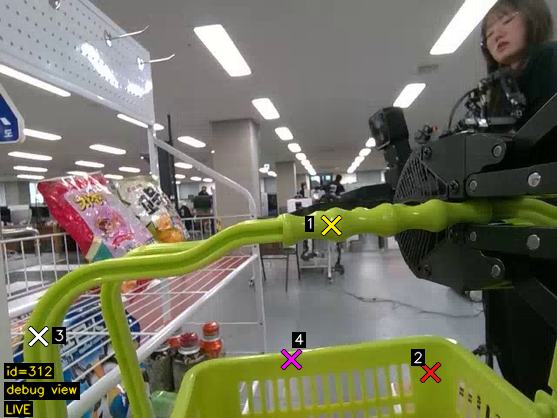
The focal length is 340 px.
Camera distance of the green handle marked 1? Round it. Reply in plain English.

Estimated at 0.15m.

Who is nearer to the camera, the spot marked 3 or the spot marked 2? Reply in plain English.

The spot marked 3, it seems.

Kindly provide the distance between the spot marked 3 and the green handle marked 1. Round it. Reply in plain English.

The distance is about 0.12m.

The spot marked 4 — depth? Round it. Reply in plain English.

Its depth is about 0.30m.

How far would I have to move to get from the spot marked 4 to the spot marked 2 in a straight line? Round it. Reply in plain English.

Straight line: 0.12m.

